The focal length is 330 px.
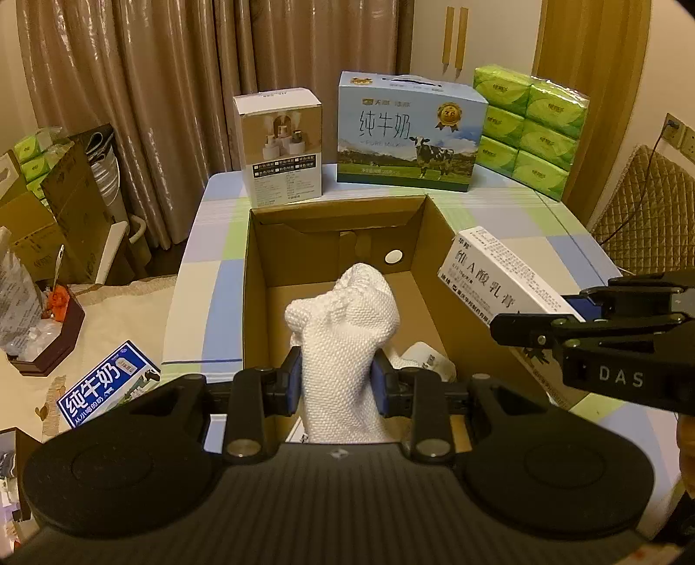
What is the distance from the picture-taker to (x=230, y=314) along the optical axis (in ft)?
1.316

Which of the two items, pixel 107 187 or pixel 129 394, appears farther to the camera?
pixel 107 187

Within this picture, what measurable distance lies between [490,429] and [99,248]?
125.2cm

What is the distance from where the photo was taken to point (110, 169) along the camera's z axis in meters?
1.040

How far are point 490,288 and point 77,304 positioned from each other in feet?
3.198

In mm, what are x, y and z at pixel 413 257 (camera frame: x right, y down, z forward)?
(100, -25, 438)

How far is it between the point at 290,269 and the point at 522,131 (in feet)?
1.912

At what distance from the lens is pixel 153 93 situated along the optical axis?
3.411 feet

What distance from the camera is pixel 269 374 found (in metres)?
0.100

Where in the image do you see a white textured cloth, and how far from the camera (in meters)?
[343, 330], 0.139 meters

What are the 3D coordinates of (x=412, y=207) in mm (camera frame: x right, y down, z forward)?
(85, -81, 375)

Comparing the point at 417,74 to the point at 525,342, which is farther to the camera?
the point at 417,74

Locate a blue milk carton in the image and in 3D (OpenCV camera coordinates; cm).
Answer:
[109, 385], at (-44.1, 20.9, 47.5)

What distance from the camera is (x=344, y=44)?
1129mm

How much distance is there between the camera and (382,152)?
22.62 inches

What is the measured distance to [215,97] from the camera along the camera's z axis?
116.7 centimetres

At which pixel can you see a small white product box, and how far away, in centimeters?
(282,148), 49.3 centimeters

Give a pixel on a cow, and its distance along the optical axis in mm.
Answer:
(428, 154), 570 mm

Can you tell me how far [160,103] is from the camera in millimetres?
1094

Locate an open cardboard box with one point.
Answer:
(256, 278)

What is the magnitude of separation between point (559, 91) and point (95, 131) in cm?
158.9

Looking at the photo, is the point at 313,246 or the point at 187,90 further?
the point at 187,90
